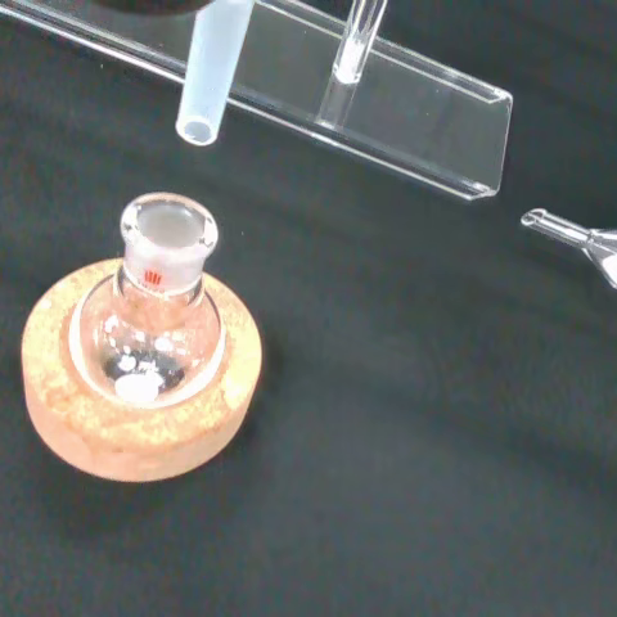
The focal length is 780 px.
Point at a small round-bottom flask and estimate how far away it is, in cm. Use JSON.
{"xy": [147, 337], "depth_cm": 25.5}
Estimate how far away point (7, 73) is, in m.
0.363
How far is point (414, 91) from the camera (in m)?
0.460
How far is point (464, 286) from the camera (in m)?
0.388
